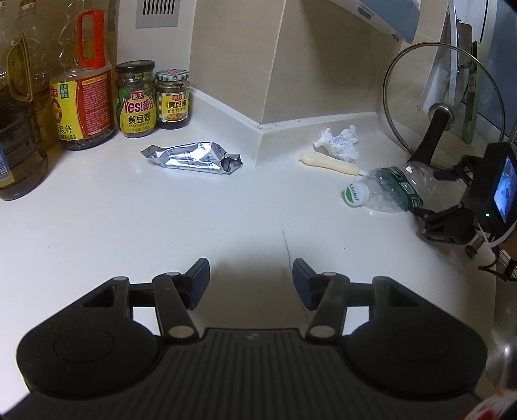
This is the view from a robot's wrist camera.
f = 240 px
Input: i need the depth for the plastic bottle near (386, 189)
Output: 347 millimetres
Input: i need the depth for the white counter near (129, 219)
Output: 234 millimetres
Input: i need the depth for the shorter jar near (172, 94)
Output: 355 millimetres
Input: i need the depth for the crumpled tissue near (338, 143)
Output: 379 millimetres
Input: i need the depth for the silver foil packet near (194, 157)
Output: 308 millimetres
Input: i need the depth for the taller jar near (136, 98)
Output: 314 millimetres
